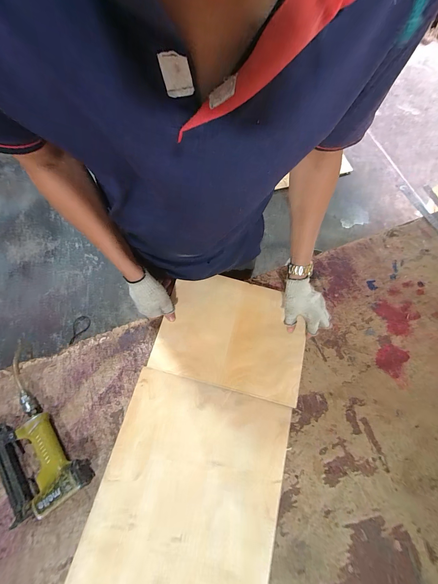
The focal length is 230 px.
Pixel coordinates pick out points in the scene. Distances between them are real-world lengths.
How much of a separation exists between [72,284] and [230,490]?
1269 mm

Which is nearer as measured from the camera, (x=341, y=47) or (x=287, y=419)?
(x=341, y=47)

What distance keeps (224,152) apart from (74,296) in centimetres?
133.2

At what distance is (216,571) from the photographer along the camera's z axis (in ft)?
1.35

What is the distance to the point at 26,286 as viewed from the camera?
49.82 inches

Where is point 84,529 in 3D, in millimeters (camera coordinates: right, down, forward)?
(-244, 429, 418)

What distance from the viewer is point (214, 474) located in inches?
18.08

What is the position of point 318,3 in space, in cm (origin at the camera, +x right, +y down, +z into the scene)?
(5.7, -16.7, 13.4)

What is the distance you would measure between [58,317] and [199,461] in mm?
1145

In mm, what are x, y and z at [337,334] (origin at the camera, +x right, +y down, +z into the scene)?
(300, 108, 583)

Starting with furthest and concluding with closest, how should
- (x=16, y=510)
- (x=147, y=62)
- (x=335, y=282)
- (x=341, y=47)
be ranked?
(x=335, y=282) > (x=16, y=510) > (x=341, y=47) > (x=147, y=62)

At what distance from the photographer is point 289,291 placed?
19.74 inches

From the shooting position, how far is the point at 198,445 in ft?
1.55

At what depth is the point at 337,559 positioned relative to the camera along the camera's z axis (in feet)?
1.42

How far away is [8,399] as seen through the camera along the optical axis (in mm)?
486

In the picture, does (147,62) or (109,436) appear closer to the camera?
(147,62)

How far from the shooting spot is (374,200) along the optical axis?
5.353 ft

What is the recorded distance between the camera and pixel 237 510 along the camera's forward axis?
0.44 m

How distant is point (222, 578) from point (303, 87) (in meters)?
0.71

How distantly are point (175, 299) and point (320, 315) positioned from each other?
336 mm

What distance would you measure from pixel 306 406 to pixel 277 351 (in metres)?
0.13

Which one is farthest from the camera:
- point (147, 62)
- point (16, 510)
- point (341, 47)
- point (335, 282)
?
point (335, 282)
